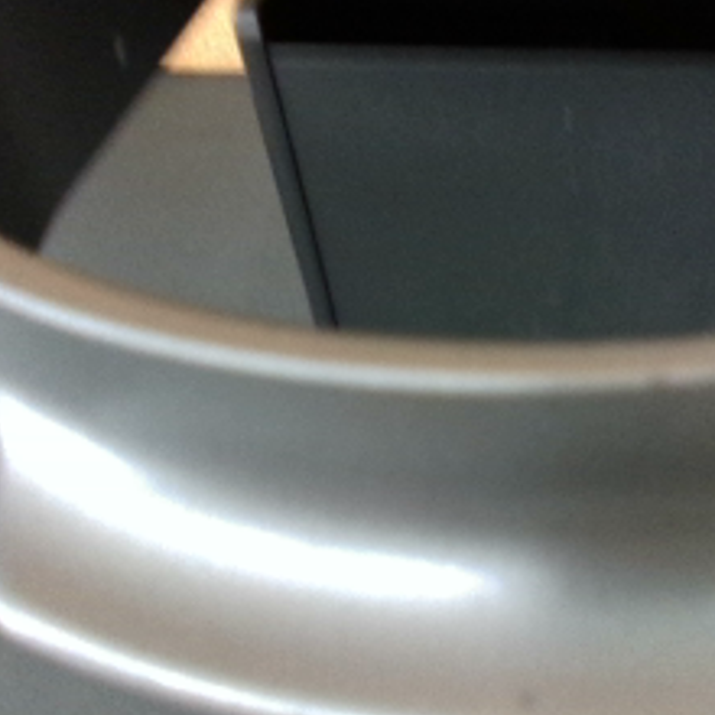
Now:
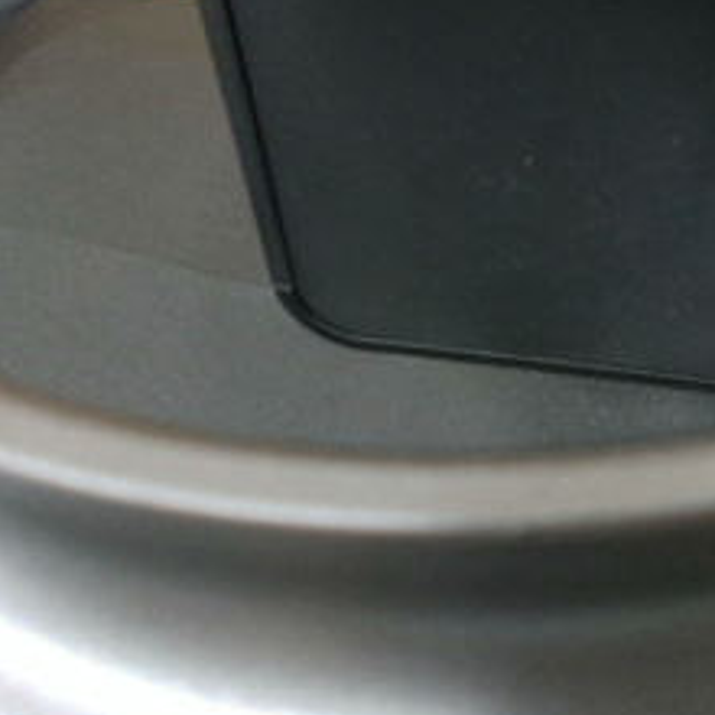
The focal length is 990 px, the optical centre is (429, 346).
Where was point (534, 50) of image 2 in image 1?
[555, 250]
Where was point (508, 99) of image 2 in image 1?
[535, 282]
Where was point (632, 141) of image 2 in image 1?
[636, 310]
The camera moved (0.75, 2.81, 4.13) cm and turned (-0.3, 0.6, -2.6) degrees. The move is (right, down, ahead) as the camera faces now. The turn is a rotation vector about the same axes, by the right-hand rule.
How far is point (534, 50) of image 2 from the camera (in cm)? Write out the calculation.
Match in image 1: (555, 250)
Lens distortion: small
With the camera's turn undone = (555, 250) rotated by (0.3, -0.6, 2.6) degrees = (549, 250)
Shift in y = 250 − 50 = 200 px
Pixels from centre = 250 − 346 = -96 px
Depth = (focal length × move down − pixels from centre × move ahead) ÷ shift = (990 × 2.81 − (-96) × 4.13) ÷ 200 = (2781.9 − (-396.48)) ÷ 200 = 3178.38 ÷ 200 = 15.9 cm
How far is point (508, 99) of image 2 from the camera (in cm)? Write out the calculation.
Match in image 1: (535, 282)
Lens distortion: small
With the camera's turn undone = (535, 282) rotated by (0.3, -0.6, 2.6) degrees = (527, 282)
Shift in y = 282 − 99 = 183 px
Pixels from centre = 282 − 346 = -64 px
Depth = (focal length × move down − pixels from centre × move ahead) ÷ shift = (990 × 2.81 − (-64) × 4.13) ÷ 183 = (2781.9 − (-264.32)) ÷ 183 = 3046.22 ÷ 183 = 16.6 cm
